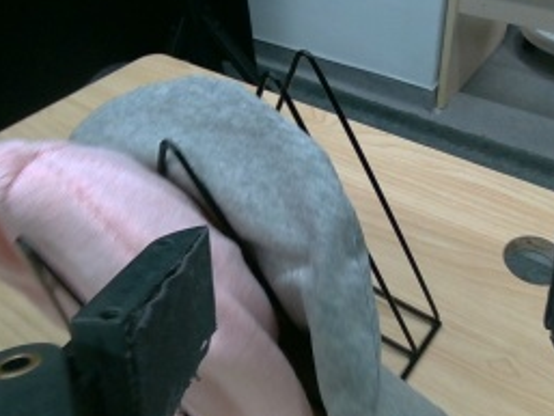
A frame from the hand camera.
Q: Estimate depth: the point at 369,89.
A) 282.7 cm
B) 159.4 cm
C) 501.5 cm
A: B
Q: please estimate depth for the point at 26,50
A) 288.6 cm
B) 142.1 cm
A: B
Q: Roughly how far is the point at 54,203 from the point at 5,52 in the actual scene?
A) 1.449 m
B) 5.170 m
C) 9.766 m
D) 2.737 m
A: A
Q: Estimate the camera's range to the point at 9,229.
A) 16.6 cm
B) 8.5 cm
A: A
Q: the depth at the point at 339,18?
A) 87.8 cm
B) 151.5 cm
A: B
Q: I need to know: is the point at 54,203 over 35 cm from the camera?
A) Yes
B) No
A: B
